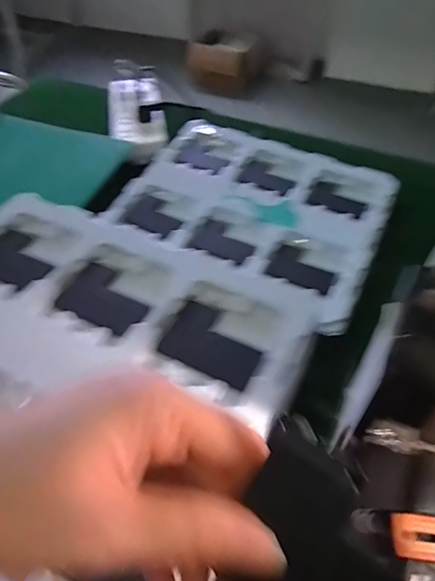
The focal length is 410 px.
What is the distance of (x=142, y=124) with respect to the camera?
0.634m

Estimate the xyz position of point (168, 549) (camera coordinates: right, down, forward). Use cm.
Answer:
(-1.5, 7.8, 12.4)

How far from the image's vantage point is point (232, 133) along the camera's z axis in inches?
25.08

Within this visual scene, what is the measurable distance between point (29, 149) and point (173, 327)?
44.7 cm

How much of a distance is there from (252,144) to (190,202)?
15.4 centimetres

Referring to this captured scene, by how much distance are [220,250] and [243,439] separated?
0.347 m

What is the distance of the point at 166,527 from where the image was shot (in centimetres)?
12.5

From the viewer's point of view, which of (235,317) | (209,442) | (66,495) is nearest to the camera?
(66,495)

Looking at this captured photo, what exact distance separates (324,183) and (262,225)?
12.4cm

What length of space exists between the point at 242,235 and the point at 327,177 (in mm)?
165

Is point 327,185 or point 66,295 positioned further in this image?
point 327,185

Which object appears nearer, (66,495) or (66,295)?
(66,495)

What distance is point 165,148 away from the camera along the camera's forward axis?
2.008ft

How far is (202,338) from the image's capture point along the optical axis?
1.043 feet

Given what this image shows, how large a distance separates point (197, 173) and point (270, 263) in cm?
19.4

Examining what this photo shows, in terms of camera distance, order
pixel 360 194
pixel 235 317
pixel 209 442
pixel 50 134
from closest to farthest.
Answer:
pixel 209 442
pixel 235 317
pixel 360 194
pixel 50 134

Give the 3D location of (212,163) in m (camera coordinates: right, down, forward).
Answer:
(-0.007, -0.183, 0.594)

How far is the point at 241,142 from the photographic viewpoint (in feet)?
2.052

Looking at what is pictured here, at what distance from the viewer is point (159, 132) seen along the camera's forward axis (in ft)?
2.100

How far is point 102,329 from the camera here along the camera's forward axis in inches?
12.37

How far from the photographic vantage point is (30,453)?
0.388 ft

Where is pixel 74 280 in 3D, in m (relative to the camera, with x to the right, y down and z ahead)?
(-0.122, -0.009, 0.352)
